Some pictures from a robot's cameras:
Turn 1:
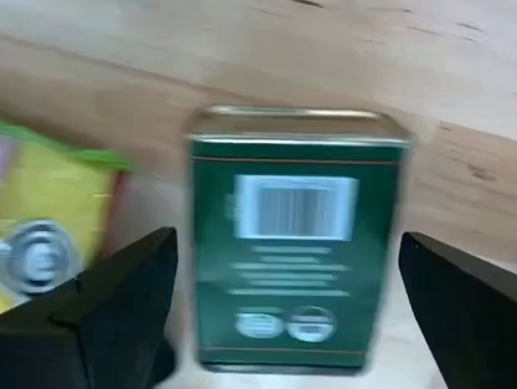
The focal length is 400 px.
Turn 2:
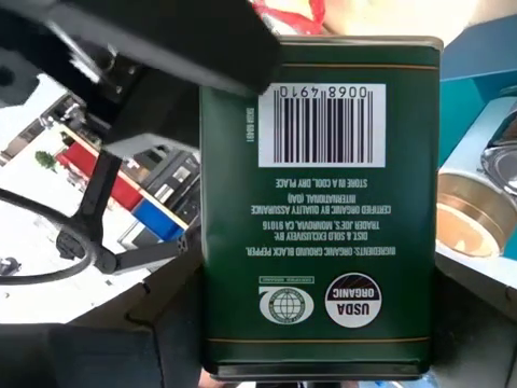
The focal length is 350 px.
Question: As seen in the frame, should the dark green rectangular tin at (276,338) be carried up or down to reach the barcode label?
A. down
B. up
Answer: B. up

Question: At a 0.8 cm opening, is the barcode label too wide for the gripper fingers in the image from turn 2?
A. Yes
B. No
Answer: A. Yes

